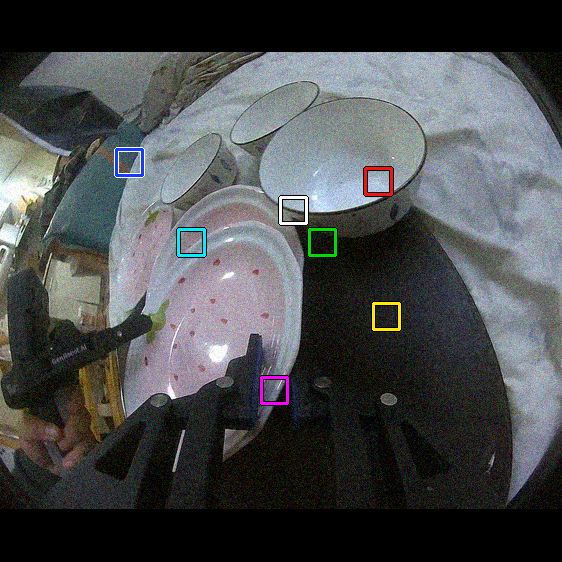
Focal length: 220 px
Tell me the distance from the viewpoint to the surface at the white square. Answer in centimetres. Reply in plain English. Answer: The distance between the lens and the surface at the white square is 11.1 cm.
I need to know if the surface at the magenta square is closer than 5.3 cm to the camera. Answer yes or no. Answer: No.
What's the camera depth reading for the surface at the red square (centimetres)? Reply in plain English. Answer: The camera sees the surface at the red square at a depth of 13.6 cm.
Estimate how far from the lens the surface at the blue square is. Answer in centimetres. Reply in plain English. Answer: The depth of the surface at the blue square is 65.7 cm.
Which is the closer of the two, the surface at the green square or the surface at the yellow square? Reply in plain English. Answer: Between the surface at the green square and the surface at the yellow square, the one that comes first in depth is the surface at the yellow square.
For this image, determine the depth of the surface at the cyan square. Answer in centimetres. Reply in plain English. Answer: The surface at the cyan square has a depth from the camera of 20.2 cm.
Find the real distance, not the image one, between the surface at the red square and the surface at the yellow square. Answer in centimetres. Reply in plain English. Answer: In the real scene, the surface at the red square and the surface at the yellow square are separated by 10.0 cm, point to point.
